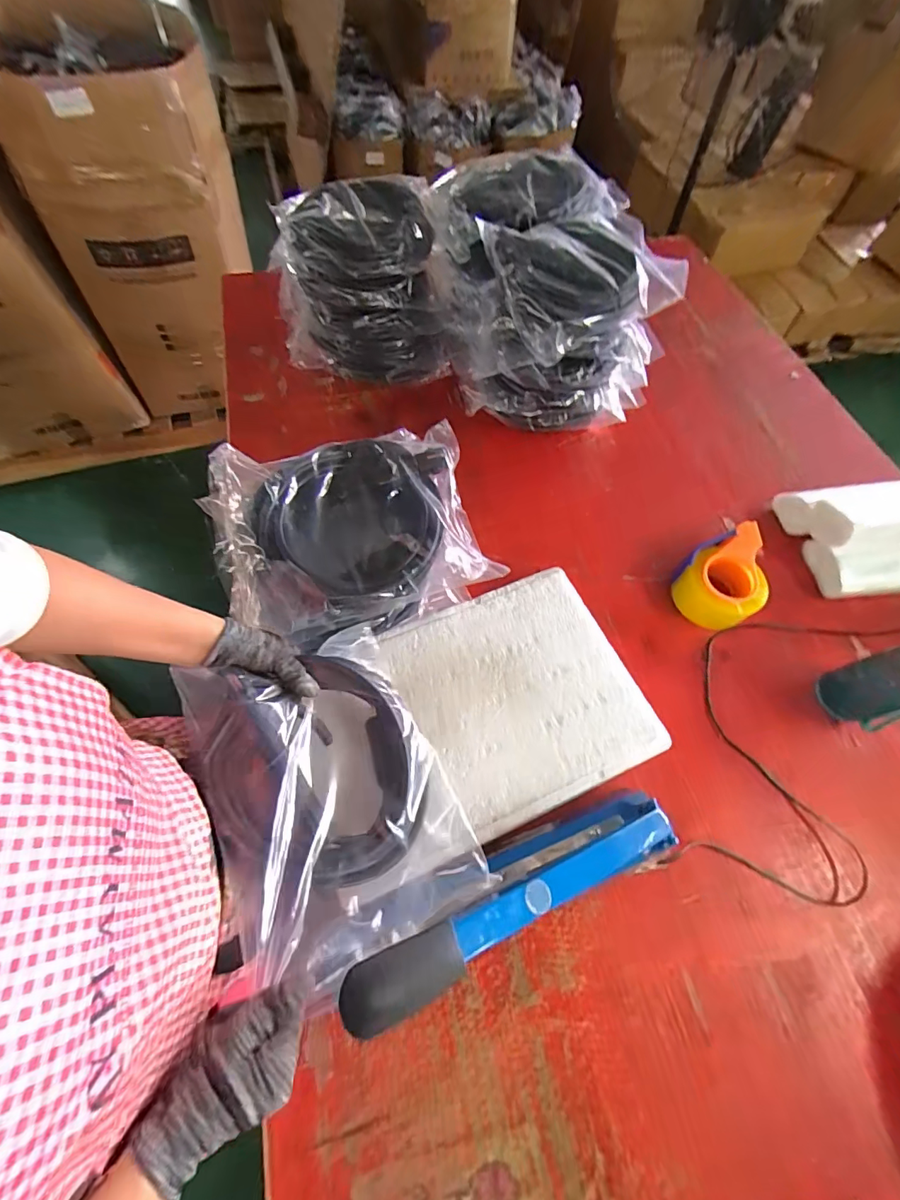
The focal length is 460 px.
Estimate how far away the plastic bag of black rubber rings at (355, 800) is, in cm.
47.8
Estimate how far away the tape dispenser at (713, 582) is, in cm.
72.4
